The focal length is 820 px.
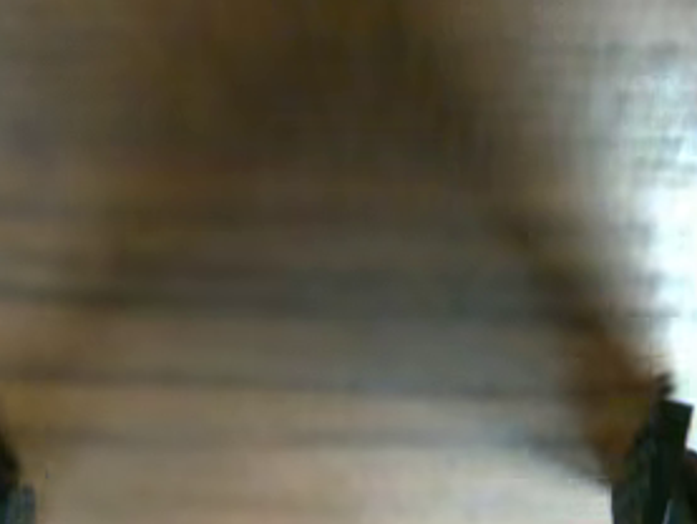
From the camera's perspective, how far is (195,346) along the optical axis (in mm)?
84

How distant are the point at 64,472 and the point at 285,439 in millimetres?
26

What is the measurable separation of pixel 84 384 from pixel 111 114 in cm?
3.3

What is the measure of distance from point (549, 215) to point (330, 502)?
0.05 metres

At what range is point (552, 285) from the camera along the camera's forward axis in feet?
0.27

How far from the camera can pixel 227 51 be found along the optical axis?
65 millimetres

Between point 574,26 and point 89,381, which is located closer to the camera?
point 574,26

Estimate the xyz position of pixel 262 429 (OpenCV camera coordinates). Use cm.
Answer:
(-1.0, 1.9, 9.3)

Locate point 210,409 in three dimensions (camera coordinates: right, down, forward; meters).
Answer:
(-0.015, 0.016, 0.091)

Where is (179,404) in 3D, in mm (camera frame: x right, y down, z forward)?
(-19, 16, 90)

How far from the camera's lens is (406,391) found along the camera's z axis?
3.60 inches

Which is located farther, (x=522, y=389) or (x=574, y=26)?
(x=522, y=389)

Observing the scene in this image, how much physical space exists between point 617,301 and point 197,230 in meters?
0.04

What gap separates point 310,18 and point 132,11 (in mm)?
14

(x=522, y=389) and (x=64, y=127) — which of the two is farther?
(x=522, y=389)

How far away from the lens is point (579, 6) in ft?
0.21

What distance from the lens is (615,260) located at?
0.270 ft

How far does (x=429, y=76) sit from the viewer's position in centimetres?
6.8

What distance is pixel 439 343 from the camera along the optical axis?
0.286 feet

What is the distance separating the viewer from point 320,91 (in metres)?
0.07
